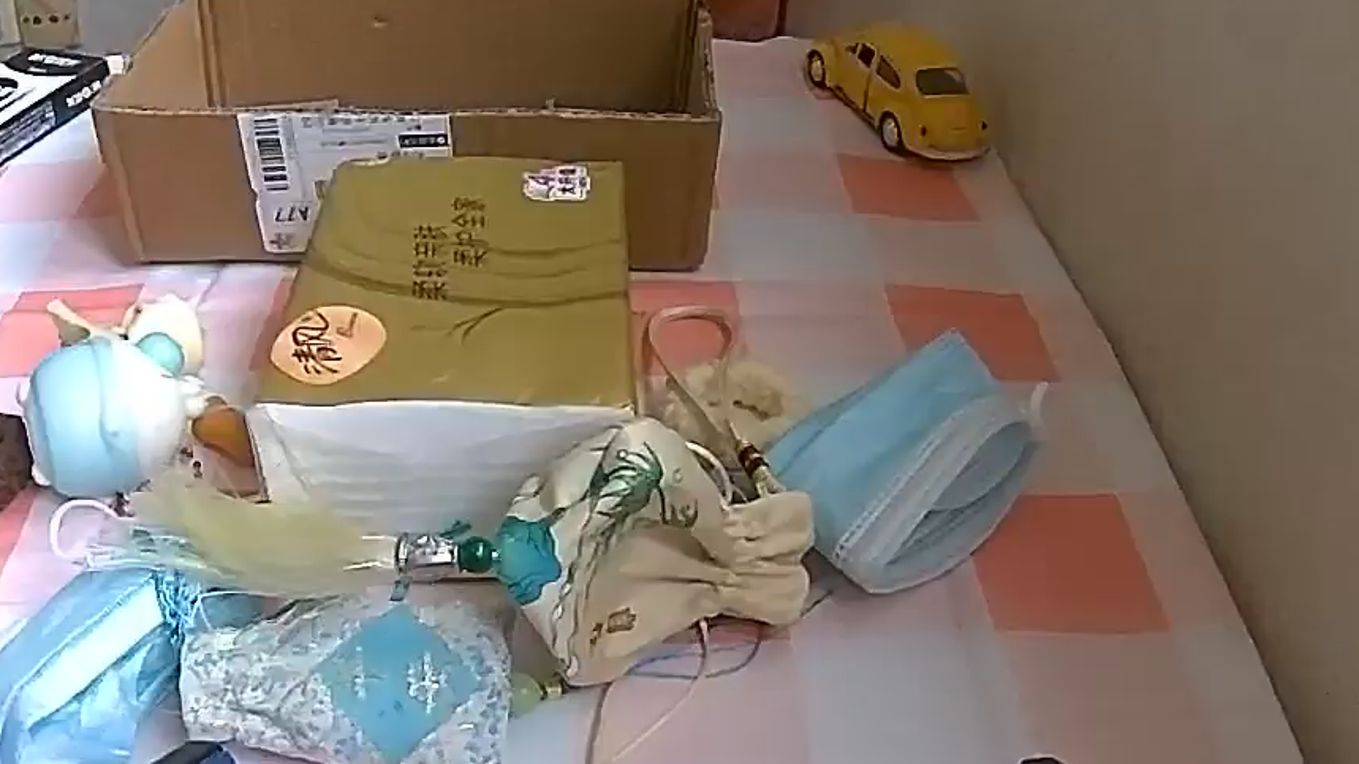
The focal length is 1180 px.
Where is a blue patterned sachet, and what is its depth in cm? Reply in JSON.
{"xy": [364, 688], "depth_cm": 26.0}
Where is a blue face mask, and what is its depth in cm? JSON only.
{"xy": [64, 676], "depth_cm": 24.4}
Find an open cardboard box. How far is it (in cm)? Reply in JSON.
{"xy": [413, 117], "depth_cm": 38.4}
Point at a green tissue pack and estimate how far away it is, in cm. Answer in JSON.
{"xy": [461, 291], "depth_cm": 30.9}
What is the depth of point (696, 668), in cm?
29.6
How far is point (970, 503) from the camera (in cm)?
31.2
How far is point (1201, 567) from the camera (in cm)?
32.7
